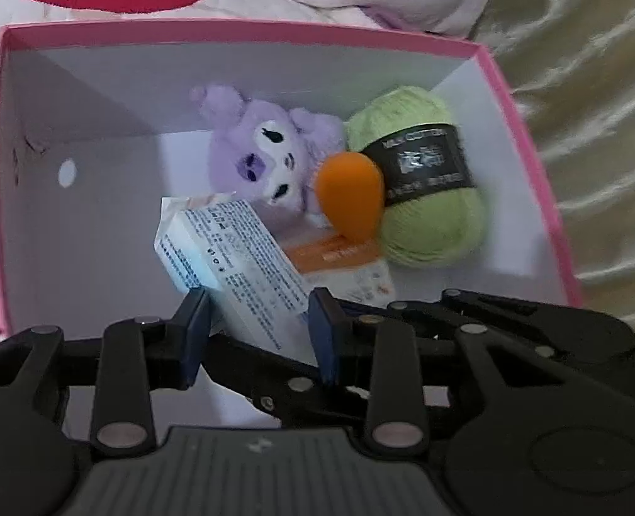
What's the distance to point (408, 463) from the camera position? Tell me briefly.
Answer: Maybe 6.1 centimetres.
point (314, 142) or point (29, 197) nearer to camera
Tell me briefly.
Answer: Closer: point (29, 197)
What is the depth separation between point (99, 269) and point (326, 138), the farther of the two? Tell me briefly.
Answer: Looks like 4.4 centimetres.
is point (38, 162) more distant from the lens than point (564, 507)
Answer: yes
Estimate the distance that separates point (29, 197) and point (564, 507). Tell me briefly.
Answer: Looks like 26.8 centimetres.
